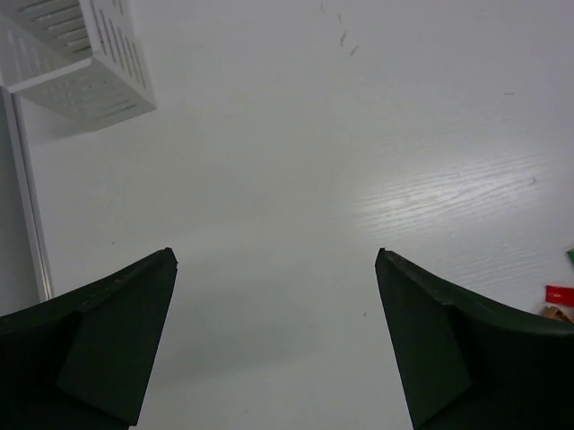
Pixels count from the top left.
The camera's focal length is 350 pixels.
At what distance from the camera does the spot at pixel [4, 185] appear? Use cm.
37.3
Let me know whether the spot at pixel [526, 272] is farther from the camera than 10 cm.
Yes.
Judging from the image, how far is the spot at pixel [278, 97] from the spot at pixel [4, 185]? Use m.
0.308
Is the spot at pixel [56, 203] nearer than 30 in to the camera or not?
Yes.
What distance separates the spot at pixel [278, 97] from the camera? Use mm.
353
